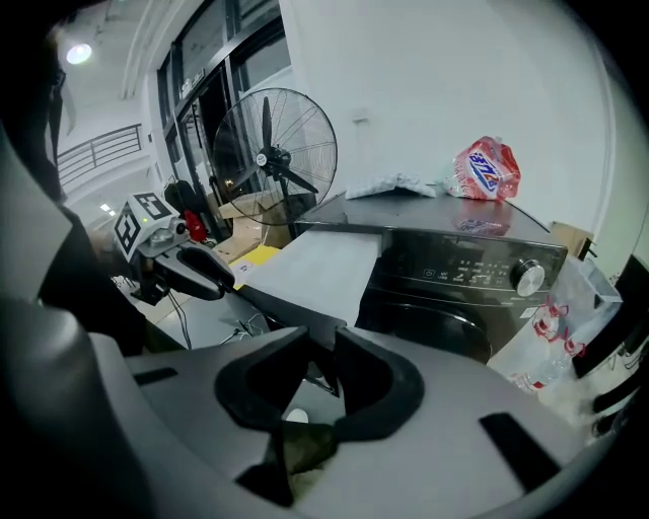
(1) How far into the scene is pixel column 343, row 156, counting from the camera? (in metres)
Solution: roughly 0.866 m
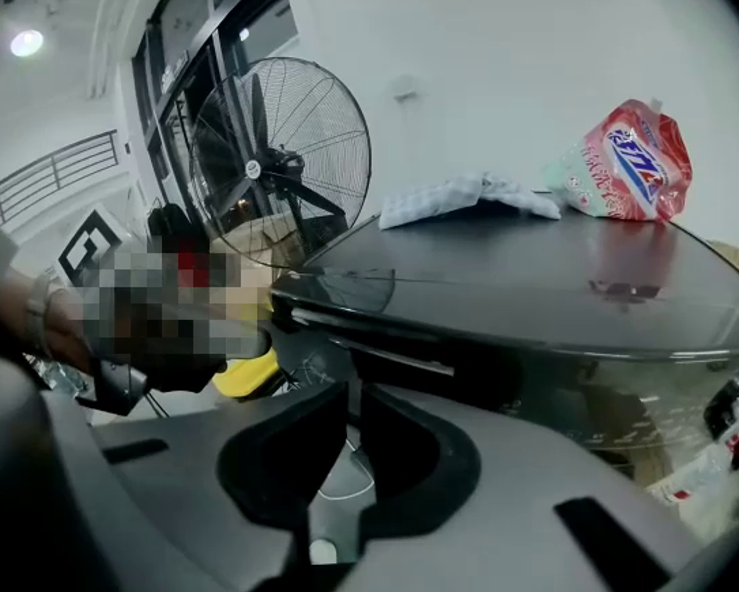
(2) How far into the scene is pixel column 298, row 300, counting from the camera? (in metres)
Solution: roughly 0.183 m
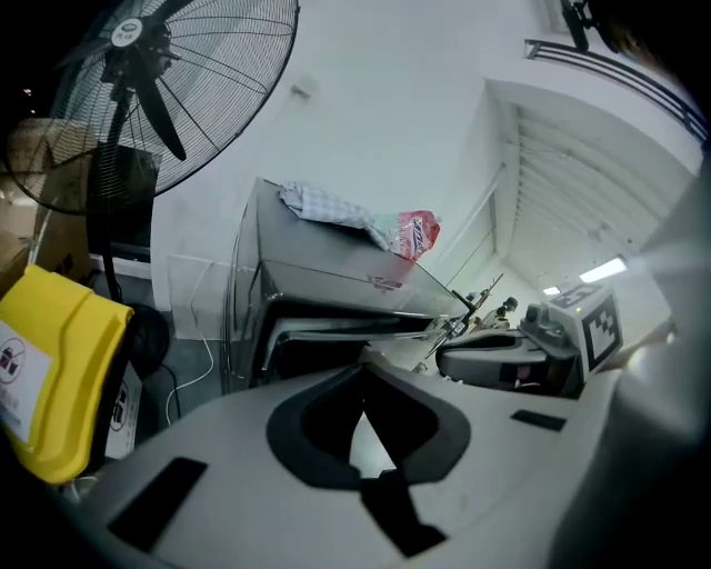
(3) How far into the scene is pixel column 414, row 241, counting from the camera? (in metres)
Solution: roughly 0.538 m
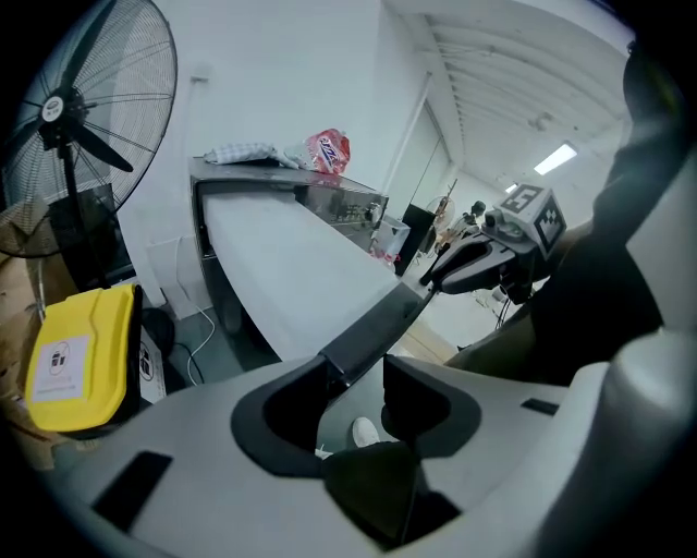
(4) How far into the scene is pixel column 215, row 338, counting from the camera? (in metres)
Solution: roughly 0.721 m
